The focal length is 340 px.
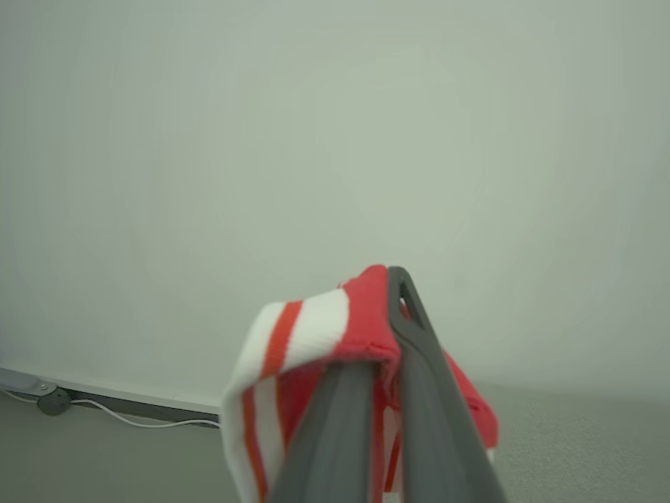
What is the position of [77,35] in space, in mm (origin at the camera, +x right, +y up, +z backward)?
(-408, 343, -571)

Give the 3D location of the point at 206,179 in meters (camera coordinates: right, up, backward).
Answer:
(-0.219, 0.124, -0.622)

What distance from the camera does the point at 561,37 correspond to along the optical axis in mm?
454

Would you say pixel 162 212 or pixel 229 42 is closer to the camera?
pixel 229 42

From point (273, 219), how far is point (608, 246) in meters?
0.587

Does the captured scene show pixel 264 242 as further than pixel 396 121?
Yes

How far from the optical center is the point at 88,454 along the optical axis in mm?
694

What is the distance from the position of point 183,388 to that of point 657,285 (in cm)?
95.1

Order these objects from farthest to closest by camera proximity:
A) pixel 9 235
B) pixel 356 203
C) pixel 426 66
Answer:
1. pixel 9 235
2. pixel 356 203
3. pixel 426 66

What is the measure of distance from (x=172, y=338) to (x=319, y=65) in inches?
23.12

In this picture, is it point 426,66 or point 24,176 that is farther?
point 24,176

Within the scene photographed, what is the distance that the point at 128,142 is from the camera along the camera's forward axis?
61.9cm

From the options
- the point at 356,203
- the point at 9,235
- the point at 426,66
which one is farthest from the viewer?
the point at 9,235

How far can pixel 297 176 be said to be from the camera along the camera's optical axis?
0.598m

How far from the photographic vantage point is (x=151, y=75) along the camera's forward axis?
22.72 inches

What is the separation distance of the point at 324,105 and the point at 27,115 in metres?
0.515

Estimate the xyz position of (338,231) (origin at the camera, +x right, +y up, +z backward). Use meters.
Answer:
(0.007, 0.036, -0.619)

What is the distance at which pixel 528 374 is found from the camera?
642 mm

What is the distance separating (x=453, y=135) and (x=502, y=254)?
0.226 m

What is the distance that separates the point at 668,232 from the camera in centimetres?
51.6

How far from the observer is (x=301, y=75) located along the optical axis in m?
0.544

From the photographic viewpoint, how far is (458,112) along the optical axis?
521 millimetres

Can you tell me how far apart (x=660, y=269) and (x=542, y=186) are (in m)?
0.272
